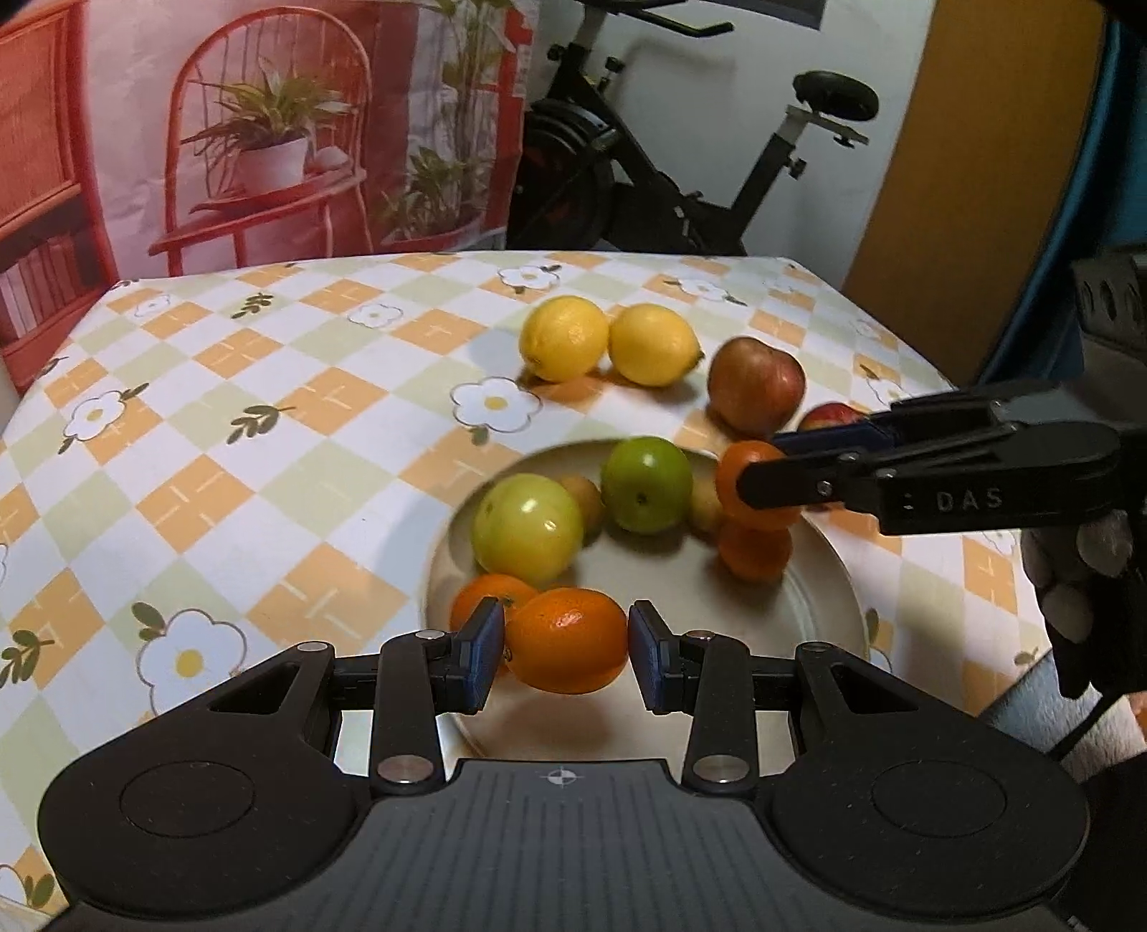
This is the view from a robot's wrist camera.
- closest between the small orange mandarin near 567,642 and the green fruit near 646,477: small orange mandarin
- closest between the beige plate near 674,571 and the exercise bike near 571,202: beige plate
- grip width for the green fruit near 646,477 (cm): 4.3
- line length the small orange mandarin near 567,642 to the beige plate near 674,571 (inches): 4.9
